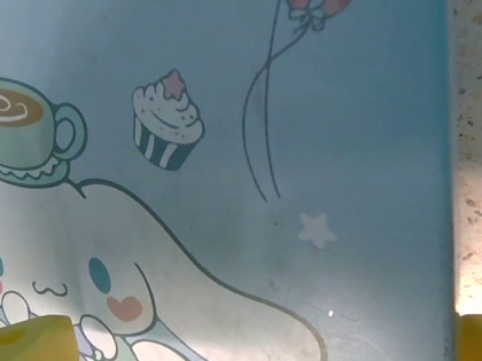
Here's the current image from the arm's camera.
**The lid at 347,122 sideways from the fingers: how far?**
Should be 1.2 cm right.

